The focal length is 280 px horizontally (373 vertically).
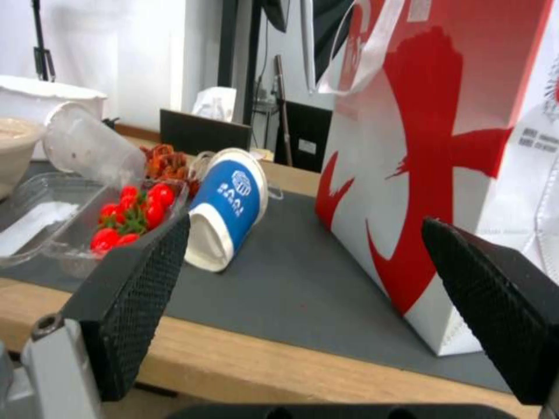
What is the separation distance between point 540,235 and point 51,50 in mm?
1086

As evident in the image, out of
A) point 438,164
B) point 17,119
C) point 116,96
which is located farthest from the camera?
point 116,96

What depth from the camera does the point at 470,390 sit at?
229mm

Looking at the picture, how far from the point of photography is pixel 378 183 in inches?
12.65

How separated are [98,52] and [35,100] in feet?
1.387

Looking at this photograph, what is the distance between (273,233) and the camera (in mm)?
419

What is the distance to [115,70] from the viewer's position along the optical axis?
2.585 feet

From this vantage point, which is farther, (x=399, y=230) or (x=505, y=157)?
(x=399, y=230)

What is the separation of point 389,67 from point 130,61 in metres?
0.703

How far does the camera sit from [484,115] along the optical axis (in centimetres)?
21.5

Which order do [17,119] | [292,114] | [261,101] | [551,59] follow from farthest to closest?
1. [292,114]
2. [261,101]
3. [17,119]
4. [551,59]

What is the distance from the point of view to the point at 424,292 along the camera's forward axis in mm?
263

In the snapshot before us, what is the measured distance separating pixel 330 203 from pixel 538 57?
27.3 cm

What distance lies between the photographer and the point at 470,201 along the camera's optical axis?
223 mm

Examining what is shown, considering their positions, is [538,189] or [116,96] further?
[116,96]

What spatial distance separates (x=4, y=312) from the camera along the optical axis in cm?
21.6

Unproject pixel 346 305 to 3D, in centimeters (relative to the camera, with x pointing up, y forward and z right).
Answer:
(-7.6, 30.1, 7.2)

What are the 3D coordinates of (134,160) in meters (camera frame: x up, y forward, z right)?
(0.057, 0.422, -0.219)

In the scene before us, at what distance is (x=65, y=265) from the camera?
0.808 feet

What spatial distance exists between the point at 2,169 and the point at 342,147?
0.404m

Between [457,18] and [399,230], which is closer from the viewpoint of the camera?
[457,18]

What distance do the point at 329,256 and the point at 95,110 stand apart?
467 millimetres

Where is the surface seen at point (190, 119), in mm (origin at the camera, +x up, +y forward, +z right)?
(171, 694, -221)
